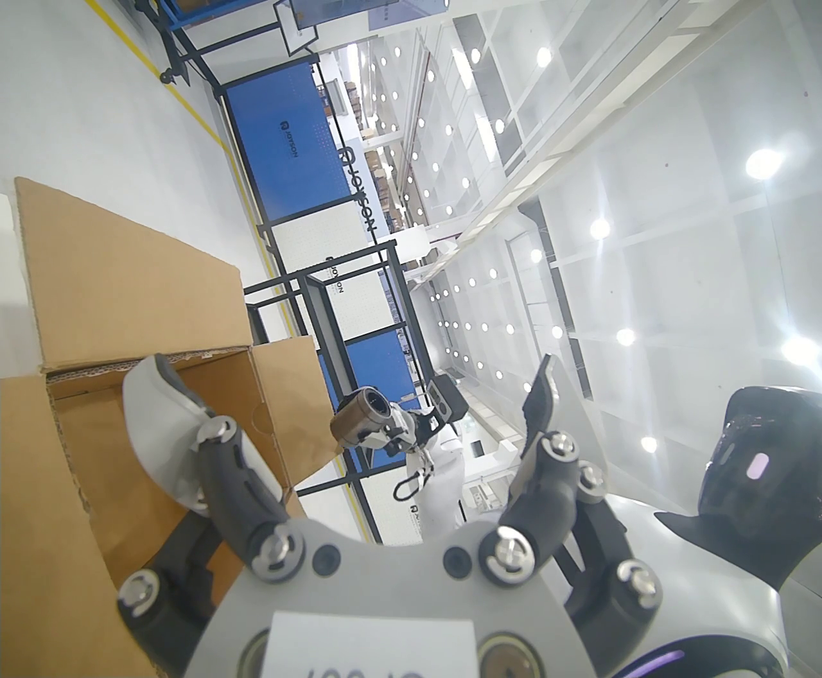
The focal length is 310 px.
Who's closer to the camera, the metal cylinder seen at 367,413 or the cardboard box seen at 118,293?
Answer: The cardboard box
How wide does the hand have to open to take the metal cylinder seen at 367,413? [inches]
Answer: Roughly 2.1in
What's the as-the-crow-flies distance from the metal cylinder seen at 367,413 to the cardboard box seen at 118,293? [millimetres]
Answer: Roughly 281mm
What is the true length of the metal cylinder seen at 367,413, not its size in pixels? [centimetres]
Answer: Roughly 8.8cm
